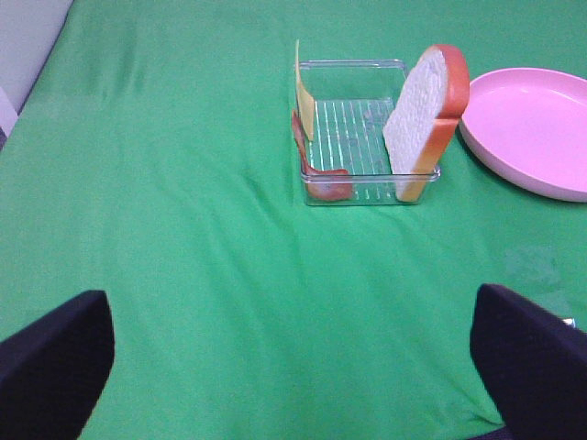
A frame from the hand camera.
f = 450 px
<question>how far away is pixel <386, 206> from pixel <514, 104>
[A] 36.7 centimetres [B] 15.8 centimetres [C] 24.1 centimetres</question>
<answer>C</answer>
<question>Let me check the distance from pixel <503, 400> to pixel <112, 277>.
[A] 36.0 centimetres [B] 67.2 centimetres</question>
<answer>A</answer>
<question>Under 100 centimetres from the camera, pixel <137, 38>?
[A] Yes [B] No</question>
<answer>A</answer>
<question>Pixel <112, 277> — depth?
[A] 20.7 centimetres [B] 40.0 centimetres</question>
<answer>B</answer>
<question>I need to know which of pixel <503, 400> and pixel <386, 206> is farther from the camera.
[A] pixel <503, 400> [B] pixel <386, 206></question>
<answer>B</answer>
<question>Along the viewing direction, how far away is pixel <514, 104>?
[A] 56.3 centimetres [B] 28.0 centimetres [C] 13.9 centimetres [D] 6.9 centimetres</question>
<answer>A</answer>
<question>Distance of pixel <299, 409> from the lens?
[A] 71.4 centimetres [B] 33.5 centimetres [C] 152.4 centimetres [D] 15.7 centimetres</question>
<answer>B</answer>
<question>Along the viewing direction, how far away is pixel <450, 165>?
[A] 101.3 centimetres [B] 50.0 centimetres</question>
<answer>B</answer>
